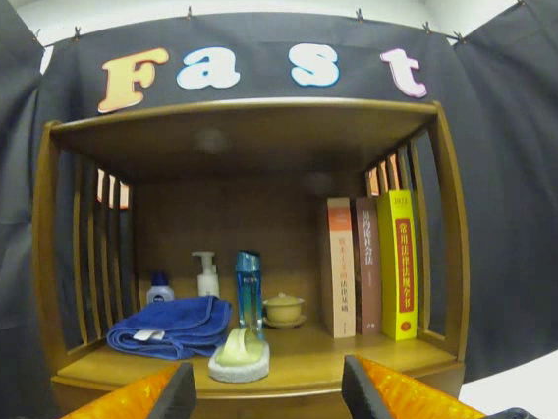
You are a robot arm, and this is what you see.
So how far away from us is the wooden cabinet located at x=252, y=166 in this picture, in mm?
708 mm
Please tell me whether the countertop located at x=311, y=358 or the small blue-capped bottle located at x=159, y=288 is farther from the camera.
the small blue-capped bottle
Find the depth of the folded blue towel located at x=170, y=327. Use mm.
478 mm
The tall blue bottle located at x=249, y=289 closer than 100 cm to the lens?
yes
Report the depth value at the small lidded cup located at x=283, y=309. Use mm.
645 mm
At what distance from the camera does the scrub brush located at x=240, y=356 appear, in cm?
37.4 cm
